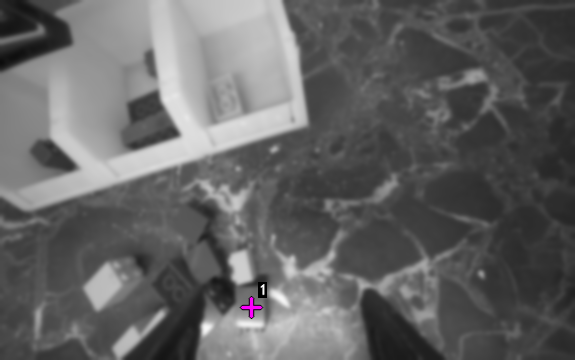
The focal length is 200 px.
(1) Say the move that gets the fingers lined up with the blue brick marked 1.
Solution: left 2.8 cm and down 11.6 cm
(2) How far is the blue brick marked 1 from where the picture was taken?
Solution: 21.0 cm
